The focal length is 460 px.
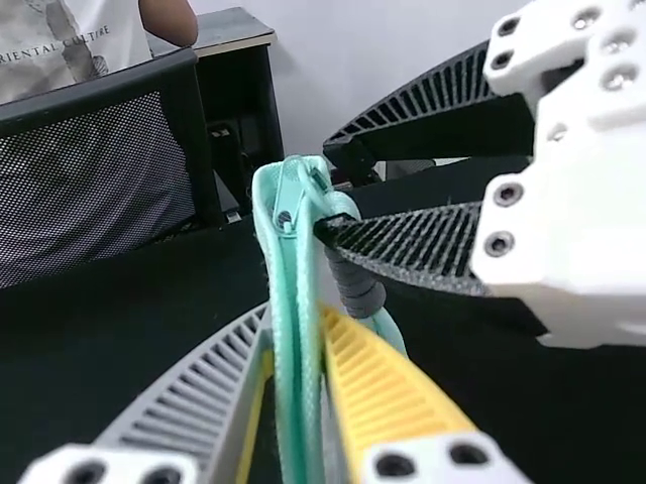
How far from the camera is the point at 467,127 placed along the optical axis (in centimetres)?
12.3

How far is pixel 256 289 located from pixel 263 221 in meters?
0.275

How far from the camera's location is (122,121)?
56.6 centimetres

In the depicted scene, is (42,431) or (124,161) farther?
(124,161)

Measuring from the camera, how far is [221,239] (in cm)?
45.5

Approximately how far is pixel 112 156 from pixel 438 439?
592 mm

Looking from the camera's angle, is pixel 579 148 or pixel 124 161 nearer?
pixel 579 148

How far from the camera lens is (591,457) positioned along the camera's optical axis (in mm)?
270

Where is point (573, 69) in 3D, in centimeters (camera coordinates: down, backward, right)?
(-3.6, -9.9, 5.6)

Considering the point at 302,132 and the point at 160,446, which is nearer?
the point at 160,446

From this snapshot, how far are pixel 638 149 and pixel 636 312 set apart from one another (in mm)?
26

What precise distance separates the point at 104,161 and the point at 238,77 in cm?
86.2

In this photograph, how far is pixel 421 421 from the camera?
0.082 metres

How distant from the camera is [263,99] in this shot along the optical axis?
141.8 centimetres

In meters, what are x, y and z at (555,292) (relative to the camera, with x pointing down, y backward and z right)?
(0.010, -0.077, 0.041)

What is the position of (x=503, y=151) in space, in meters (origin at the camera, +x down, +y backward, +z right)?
(-0.023, -0.126, 0.052)

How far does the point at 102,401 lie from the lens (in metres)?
0.331

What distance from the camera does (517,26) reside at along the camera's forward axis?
11.0 cm

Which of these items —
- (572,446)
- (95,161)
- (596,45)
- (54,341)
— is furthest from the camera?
(95,161)

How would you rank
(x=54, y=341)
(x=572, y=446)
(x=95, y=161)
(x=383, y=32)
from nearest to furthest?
(x=572, y=446)
(x=54, y=341)
(x=95, y=161)
(x=383, y=32)

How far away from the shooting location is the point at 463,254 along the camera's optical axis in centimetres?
9.5

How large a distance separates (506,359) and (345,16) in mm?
1236

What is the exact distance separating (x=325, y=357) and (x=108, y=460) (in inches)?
2.02
